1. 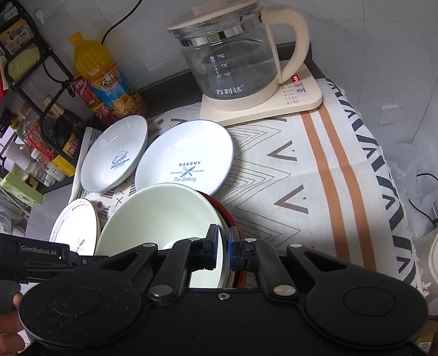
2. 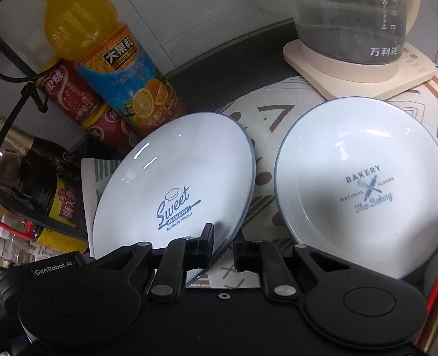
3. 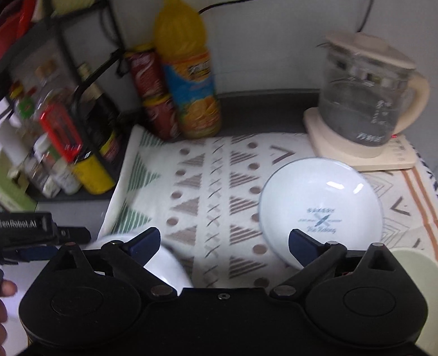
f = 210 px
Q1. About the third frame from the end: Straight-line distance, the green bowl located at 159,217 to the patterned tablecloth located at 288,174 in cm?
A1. approx. 18.0 cm

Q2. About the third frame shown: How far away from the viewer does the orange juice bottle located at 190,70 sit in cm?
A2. approx. 28.3 cm

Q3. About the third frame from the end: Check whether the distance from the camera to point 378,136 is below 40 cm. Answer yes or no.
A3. no

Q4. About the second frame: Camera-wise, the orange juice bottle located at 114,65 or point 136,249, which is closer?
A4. point 136,249

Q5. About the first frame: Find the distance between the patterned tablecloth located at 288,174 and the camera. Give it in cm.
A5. approx. 28.0 cm

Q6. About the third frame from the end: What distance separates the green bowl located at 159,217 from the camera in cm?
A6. approx. 20.3 cm

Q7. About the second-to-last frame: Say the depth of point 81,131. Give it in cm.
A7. approx. 28.1 cm

